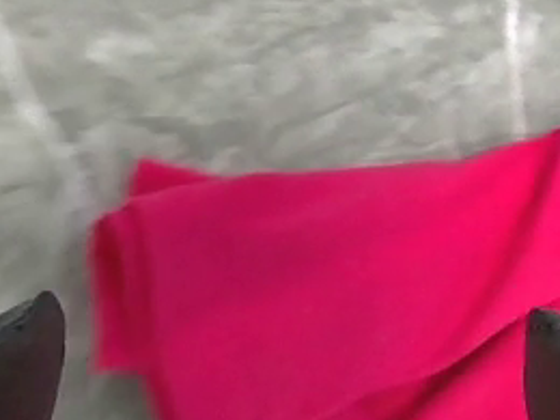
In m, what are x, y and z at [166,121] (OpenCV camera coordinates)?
(-0.034, -0.027, 0.260)

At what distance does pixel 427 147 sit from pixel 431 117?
0.44 inches

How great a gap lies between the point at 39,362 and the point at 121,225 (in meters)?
0.098

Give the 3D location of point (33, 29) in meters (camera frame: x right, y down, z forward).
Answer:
(-0.070, -0.052, 0.246)

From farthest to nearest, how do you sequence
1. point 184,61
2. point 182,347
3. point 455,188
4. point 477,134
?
point 477,134, point 455,188, point 184,61, point 182,347

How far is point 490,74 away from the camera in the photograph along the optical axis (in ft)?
1.028

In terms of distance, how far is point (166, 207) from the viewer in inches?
9.46

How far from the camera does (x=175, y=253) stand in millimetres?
239

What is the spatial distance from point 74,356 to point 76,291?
0.018 meters

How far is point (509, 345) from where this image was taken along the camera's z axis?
0.935 feet

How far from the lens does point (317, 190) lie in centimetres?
26.5

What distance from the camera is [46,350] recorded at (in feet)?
0.471

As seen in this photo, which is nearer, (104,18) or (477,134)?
(104,18)

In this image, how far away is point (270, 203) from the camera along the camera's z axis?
0.256 m

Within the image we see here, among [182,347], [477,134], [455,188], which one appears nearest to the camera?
[182,347]

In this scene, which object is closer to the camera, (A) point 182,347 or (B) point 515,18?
(A) point 182,347

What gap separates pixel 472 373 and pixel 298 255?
7.7 centimetres

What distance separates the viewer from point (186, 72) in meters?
0.264

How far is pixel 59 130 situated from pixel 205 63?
0.166 ft

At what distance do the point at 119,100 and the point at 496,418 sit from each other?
162 millimetres

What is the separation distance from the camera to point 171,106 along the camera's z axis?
0.261 meters

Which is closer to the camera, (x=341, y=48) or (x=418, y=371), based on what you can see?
(x=418, y=371)

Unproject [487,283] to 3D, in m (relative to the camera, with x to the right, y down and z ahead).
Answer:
(0.070, 0.025, 0.279)
